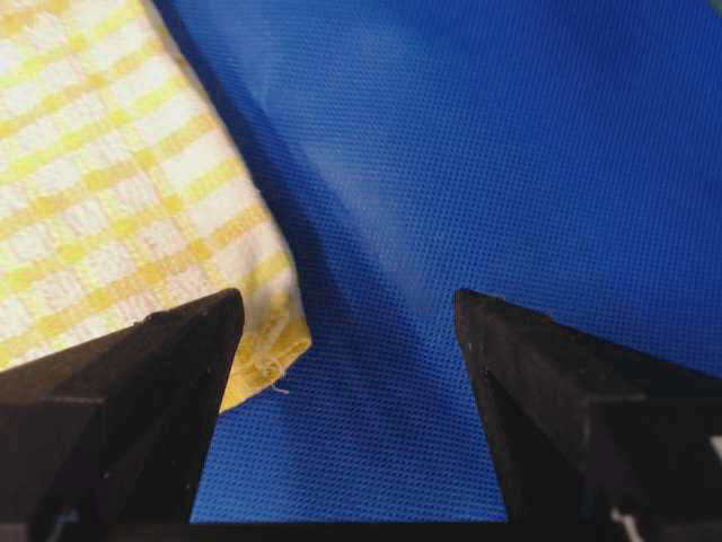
distance camera to the spot at pixel x=25, y=120: 0.19 metres
estimated depth of the spot at pixel x=429, y=148: 0.20 metres
camera depth of the spot at pixel x=685, y=268: 0.19 metres
distance from the spot at pixel x=685, y=268 to the spot at pixel x=429, y=148: 0.08 metres
